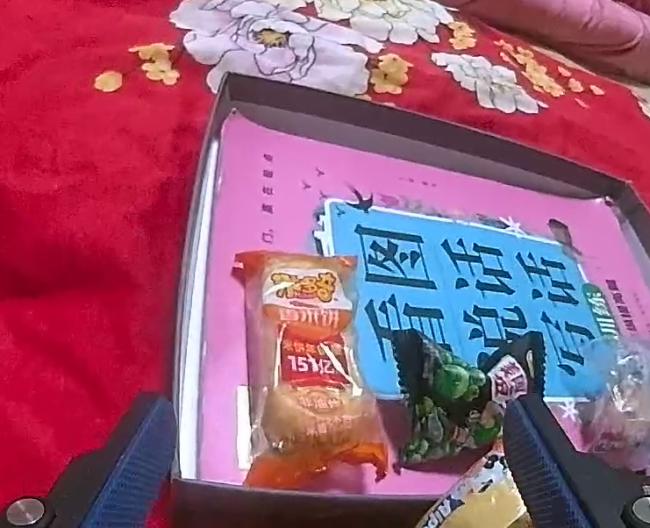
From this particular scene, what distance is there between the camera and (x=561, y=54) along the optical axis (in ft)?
2.335

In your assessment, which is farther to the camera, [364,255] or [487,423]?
[364,255]

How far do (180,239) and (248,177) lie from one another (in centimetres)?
5.7

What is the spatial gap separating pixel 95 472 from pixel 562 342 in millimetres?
247

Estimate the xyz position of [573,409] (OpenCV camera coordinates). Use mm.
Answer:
(120, 71, 237)

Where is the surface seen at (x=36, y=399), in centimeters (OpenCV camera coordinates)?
(-10.1, 4.7, 16.6)

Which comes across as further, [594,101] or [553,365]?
[594,101]

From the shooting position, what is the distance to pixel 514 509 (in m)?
0.133

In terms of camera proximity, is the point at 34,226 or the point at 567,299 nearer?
the point at 34,226

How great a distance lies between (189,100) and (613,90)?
0.493 metres

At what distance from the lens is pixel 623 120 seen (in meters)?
0.497

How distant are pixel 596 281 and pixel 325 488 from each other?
0.232 m

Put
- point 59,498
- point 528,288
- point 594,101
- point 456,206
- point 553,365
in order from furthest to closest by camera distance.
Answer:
point 594,101
point 456,206
point 528,288
point 553,365
point 59,498

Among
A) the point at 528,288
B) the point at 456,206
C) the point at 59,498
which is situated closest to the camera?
the point at 59,498

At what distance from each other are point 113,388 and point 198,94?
19.8 cm

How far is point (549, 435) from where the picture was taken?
0.095 m

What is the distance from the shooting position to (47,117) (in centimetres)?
25.3

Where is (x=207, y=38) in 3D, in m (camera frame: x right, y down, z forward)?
(-0.082, -0.155, 0.343)

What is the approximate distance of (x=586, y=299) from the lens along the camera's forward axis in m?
0.298

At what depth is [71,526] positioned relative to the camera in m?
0.071

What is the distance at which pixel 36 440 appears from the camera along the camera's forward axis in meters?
0.152

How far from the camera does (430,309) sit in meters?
0.253

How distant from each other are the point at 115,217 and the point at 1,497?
130 millimetres
